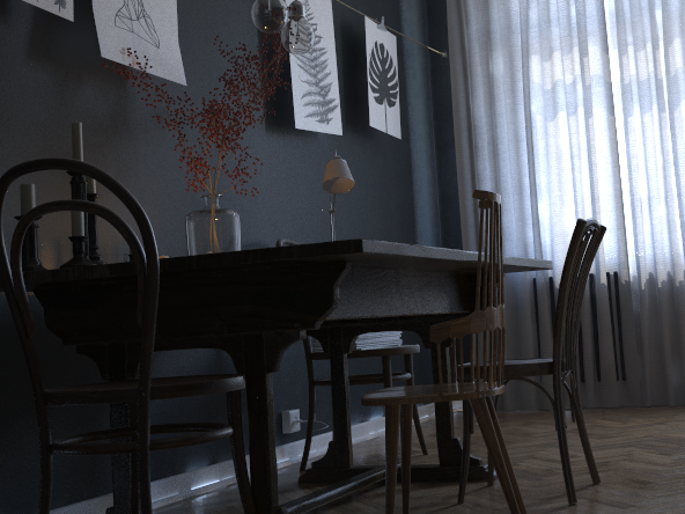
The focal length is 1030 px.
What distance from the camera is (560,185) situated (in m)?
5.70

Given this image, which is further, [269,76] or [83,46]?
[269,76]

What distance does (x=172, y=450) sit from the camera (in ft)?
11.8

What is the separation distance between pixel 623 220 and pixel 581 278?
8.38ft

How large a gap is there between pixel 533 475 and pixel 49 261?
1712mm

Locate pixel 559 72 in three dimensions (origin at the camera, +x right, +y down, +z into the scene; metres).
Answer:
(1.24, -1.06, 5.76)

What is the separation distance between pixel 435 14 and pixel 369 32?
1.20 metres

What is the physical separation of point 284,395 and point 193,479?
0.75 meters

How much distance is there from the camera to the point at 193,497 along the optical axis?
11.8 feet

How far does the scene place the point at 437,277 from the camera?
3.23 metres

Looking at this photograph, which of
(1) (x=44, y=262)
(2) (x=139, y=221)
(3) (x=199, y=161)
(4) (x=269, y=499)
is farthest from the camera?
(3) (x=199, y=161)

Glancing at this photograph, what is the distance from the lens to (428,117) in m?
6.18

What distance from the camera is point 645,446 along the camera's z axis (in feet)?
12.9

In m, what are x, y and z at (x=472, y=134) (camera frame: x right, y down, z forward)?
(0.76, -0.71, 5.93)

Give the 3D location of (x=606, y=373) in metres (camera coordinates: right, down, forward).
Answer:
(1.44, 0.64, 5.52)

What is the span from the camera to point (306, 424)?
4475mm

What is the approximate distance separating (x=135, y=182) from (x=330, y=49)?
1.57 meters

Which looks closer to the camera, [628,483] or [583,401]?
[628,483]

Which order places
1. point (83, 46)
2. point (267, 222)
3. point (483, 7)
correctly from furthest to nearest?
point (483, 7), point (267, 222), point (83, 46)

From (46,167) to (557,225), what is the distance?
4.01 metres

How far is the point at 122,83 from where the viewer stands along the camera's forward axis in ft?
11.5

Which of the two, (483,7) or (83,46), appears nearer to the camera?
(83,46)

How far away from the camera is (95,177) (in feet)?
6.80
